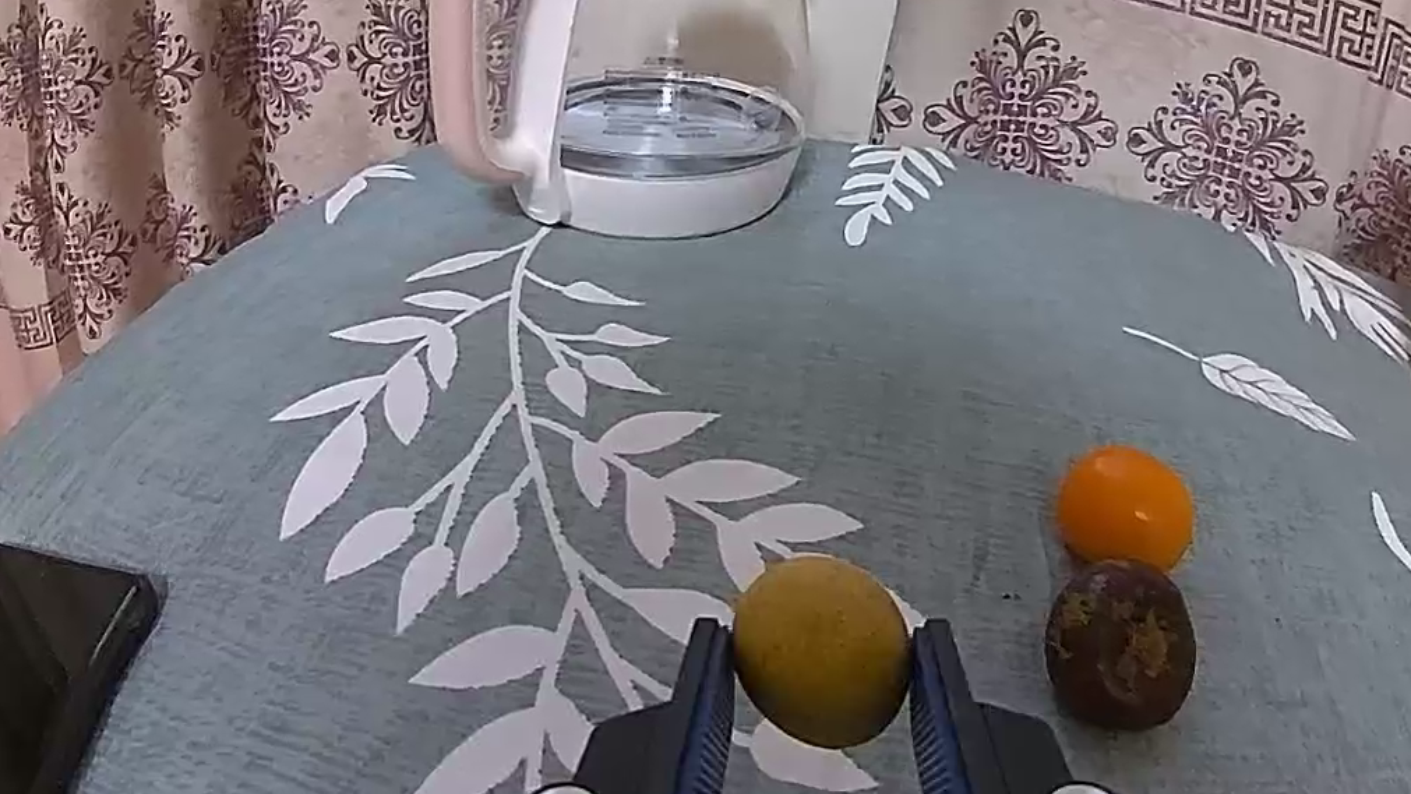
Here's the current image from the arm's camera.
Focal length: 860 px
Tapping the dark brown fruit seen at [1121, 637] on its left side as the camera sees it: will that move the dark brown fruit seen at [1121, 637] away from the yellow-green fruit seen at [819, 642]?
yes

Which way does the yellow-green fruit seen at [819, 642] slide in the picture if it's pulled toward the dark brown fruit seen at [1121, 637], right or left?
right

Towing the dark brown fruit seen at [1121, 637] and the yellow-green fruit seen at [819, 642] away from the lens together, is the dark brown fruit seen at [1121, 637] the trailing one?
no

